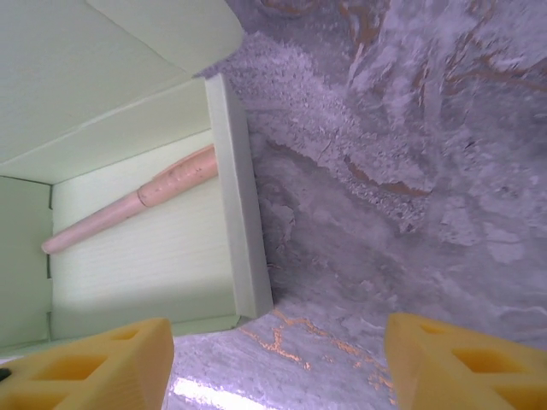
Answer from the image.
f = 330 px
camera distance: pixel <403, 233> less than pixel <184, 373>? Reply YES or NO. YES.
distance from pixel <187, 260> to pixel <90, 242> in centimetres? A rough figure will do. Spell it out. Seven centimetres.
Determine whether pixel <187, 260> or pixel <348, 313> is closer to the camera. Pixel <348, 313>.
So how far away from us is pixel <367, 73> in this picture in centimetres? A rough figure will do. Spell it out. Sixteen centimetres.
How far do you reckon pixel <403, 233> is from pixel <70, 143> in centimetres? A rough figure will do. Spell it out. Seventeen centimetres.
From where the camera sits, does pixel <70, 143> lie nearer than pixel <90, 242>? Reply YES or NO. YES.
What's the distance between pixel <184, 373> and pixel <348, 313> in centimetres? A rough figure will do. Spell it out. Nine centimetres.
